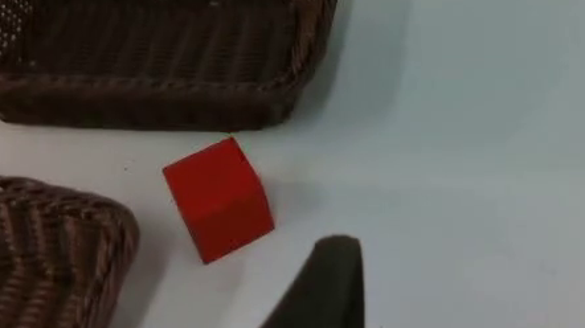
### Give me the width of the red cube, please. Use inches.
2.0

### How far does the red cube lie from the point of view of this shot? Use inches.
19.3

